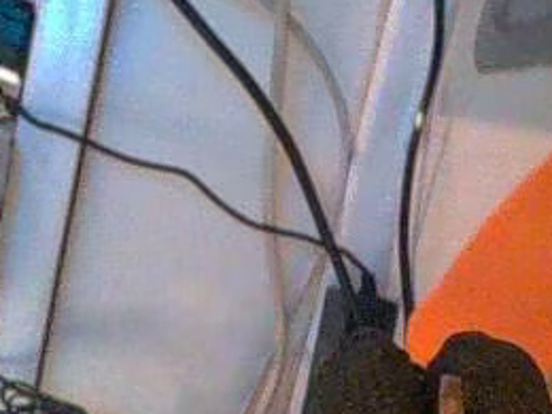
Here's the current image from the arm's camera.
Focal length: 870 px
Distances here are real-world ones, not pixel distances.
Based on this photo, what's the distance between point (x=130, y=294) and point (x=334, y=308)? Tell me briefly.
12.8 centimetres or so.

In this image, is point (x=334, y=308) over 70 centimetres away from the camera?
nope

How far does the camera sit from point (x=449, y=3)? Tell me briefly.
The camera is 54.1 centimetres from point (x=449, y=3).

